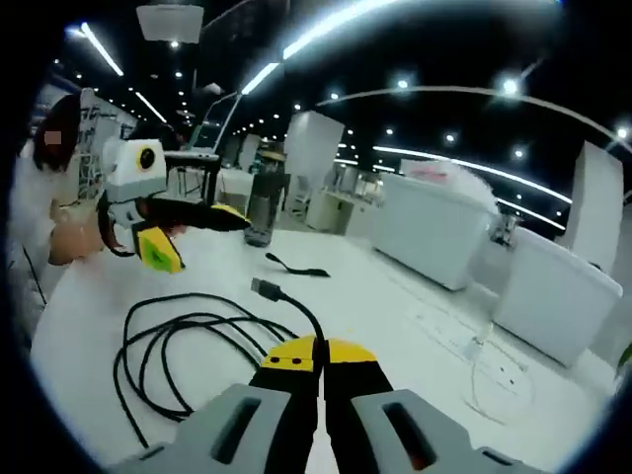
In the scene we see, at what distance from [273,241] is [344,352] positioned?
0.492 metres

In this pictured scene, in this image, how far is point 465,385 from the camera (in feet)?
0.615

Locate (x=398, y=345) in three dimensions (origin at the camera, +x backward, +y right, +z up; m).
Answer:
(-0.269, 0.107, -0.160)

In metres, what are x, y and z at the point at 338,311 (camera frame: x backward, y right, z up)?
(-0.323, 0.018, -0.119)

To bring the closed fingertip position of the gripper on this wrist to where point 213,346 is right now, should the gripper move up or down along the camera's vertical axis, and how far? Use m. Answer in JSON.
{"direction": "down", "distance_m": 0.061}

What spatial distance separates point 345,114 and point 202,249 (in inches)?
209.43

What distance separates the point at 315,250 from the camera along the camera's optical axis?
0.586 m

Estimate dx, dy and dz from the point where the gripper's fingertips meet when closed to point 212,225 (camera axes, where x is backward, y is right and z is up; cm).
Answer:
(-8.0, -13.8, 6.9)

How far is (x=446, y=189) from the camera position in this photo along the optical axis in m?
0.526

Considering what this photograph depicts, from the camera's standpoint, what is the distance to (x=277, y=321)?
0.259m

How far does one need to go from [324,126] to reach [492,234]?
524.9 cm

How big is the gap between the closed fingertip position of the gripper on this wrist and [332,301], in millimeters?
229

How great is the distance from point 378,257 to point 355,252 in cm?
8.9

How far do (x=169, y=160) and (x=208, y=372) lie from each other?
1.987ft

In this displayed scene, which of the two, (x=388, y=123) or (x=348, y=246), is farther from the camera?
(x=388, y=123)

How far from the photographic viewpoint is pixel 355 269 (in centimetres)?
52.9

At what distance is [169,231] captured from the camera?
20.0 cm

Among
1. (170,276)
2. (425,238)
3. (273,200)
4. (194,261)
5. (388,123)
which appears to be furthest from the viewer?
(388,123)

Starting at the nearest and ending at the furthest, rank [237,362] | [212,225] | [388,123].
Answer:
[237,362]
[212,225]
[388,123]

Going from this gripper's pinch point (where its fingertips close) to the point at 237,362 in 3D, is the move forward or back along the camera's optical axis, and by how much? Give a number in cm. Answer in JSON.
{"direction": "forward", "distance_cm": 4.3}

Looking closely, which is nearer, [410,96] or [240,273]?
[240,273]

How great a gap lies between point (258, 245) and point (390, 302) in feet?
1.086

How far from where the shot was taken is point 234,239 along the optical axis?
0.484 metres

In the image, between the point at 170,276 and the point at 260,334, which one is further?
the point at 170,276

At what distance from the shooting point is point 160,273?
25.0 cm

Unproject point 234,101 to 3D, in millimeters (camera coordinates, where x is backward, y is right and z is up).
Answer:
(-564, -325, 482)

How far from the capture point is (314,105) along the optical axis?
4.493 metres
